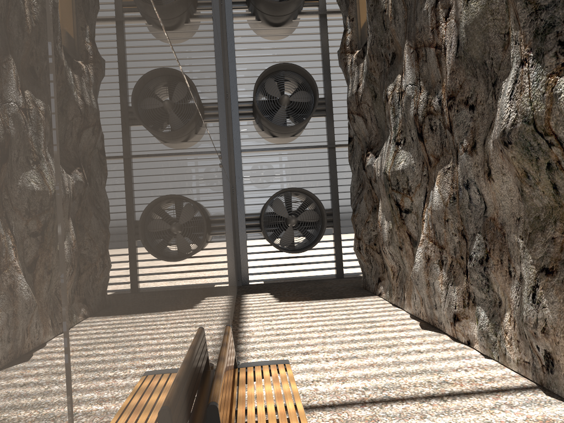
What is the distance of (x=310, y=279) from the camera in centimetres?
1329

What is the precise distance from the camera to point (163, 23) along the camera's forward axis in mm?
2216

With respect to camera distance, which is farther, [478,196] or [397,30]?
[397,30]

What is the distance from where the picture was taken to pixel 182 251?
93.4 inches

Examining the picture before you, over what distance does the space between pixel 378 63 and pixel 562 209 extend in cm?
537

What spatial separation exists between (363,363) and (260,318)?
323cm

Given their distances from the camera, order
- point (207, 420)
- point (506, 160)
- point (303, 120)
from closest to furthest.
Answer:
point (207, 420) < point (506, 160) < point (303, 120)

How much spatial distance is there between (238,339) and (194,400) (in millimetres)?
4496

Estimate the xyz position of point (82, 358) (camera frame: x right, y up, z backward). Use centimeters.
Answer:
(-38, -28, -92)

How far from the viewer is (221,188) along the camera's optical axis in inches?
265

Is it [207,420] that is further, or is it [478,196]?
[478,196]

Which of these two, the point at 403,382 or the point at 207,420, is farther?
the point at 403,382

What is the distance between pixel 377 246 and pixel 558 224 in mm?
5896

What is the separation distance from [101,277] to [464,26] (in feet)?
17.2

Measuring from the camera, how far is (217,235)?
5.24 m

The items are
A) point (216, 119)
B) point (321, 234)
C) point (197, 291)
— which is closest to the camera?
point (197, 291)

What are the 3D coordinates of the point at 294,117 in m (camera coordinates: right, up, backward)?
(0.33, 2.51, -13.00)

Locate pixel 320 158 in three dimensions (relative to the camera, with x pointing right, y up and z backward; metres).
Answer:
(1.07, 1.44, -13.40)

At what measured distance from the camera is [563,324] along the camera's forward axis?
3953mm

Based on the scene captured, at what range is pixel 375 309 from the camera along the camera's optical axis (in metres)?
8.50

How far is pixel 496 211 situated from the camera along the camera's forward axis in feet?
16.8

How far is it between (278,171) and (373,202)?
3.92 metres

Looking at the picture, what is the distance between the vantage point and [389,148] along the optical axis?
8.13 m
